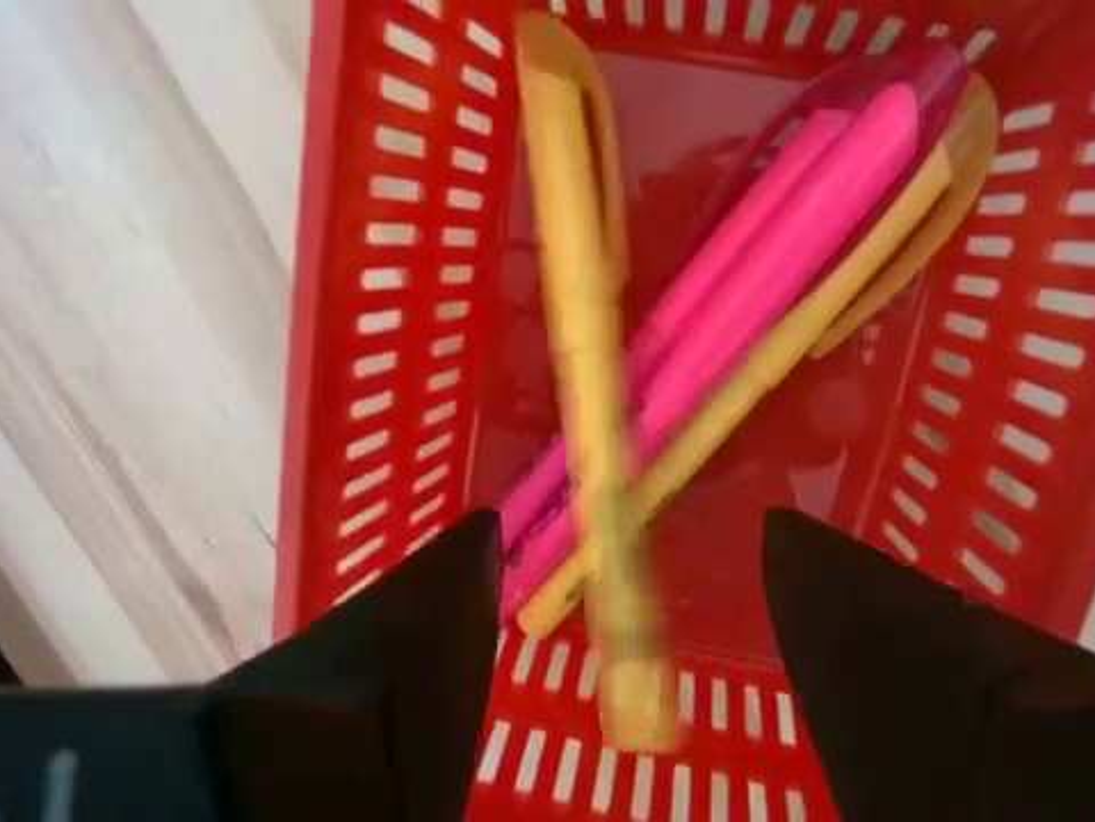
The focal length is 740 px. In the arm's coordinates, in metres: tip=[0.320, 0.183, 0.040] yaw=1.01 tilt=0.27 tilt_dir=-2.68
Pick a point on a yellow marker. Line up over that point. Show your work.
Yellow marker: pixel (585, 364)
Spot straight below the gripper: (668, 473)
Error right in the image: about -0.014 m
Error up in the image: about 0.023 m
Image right, in the arm's axes = (cos(yaw), sin(yaw)) = (cos(1.01), sin(1.01)) = (0.532, 0.847)
Image up, in the arm's axes = (-sin(yaw), cos(yaw)) = (-0.847, 0.532)
Move = error right * image right + error up * image up = -0.014 * (0.532, 0.847) + 0.023 * (-0.847, 0.532) = (-0.027, 0.000) m
Target = tip + move = (0.320, 0.183) + (-0.027, 0.000) = (0.293, 0.183) m
Length of the move = sqrt((-0.027)^2 + 0.000^2) = 0.027 m
Lined up to begin with (within 0.02 m)? 0.027 >= 0.02, so no
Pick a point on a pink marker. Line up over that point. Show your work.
Pink marker: pixel (751, 272)
Spot straight below the gripper: (668, 473)
Error right in the image: about 0.014 m
Error up in the image: about 0.040 m
Image right, in the arm's axes = (cos(yaw), sin(yaw)) = (cos(1.01), sin(1.01)) = (0.532, 0.847)
Image up, in the arm's axes = (-sin(yaw), cos(yaw)) = (-0.847, 0.532)
Move = error right * image right + error up * image up = 0.014 * (0.532, 0.847) + 0.040 * (-0.847, 0.532) = (-0.026, 0.033) m
Target = tip + move = (0.320, 0.183) + (-0.026, 0.033) = (0.294, 0.216) m
Length of the move = sqrt((-0.026)^2 + 0.033^2) = 0.042 m
Lined up to begin with (within 0.02 m)? 0.042 >= 0.02, so no
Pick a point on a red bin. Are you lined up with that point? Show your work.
Red bin: pixel (377, 343)
Spot straight below the gripper: (668, 473)
Error right in the image: about -0.044 m
Error up in the image: about 0.028 m
Image right, in the arm's axes = (cos(yaw), sin(yaw)) = (cos(1.01), sin(1.01)) = (0.532, 0.847)
Image up, in the arm's axes = (-sin(yaw), cos(yaw)) = (-0.847, 0.532)
Move = error right * image right + error up * image up = -0.044 * (0.532, 0.847) + 0.028 * (-0.847, 0.532) = (-0.047, -0.022) m
Target = tip + move = (0.320, 0.183) + (-0.047, -0.022) = (0.273, 0.161) m
Length of the move = sqrt((-0.047)^2 + (-0.022)^2) = 0.052 m
Lined up (within 0.02 m)? 0.052 >= 0.02, so no
